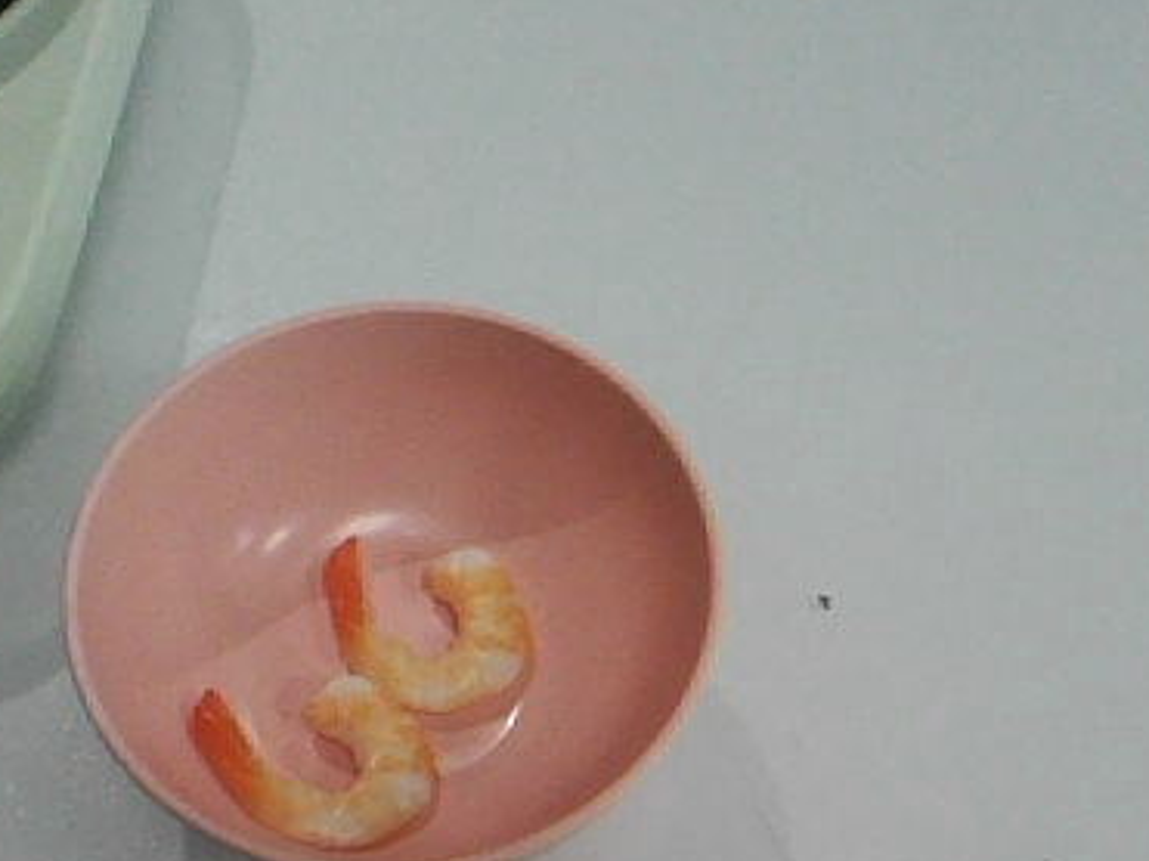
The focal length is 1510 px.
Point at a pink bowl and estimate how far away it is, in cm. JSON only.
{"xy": [413, 428], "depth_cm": 35.6}
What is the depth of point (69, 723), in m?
0.358
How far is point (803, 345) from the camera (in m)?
0.409
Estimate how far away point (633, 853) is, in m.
0.340
